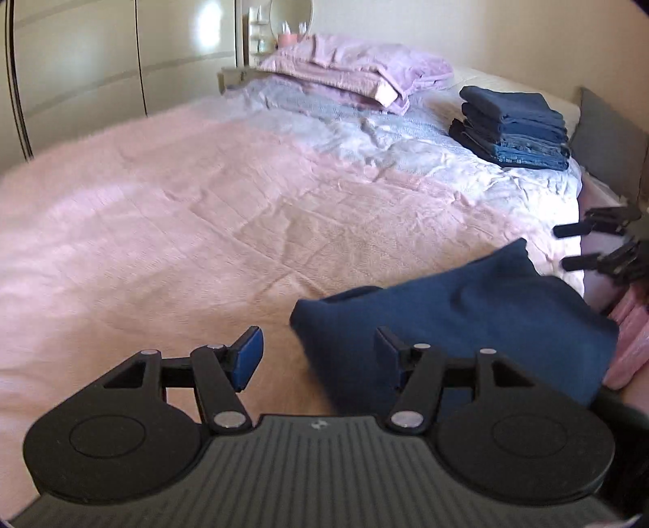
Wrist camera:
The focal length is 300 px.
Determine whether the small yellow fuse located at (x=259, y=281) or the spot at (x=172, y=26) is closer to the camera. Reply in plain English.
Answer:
I don't see any small yellow fuse in this image.
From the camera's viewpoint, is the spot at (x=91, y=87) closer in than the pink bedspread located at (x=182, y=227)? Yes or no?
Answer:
No.
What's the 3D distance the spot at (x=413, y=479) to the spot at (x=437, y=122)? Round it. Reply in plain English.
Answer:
A straight line from the spot at (x=413, y=479) to the spot at (x=437, y=122) would be 40 in long.
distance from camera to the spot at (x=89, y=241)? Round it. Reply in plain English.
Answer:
The spot at (x=89, y=241) has a depth from the camera of 15 in.
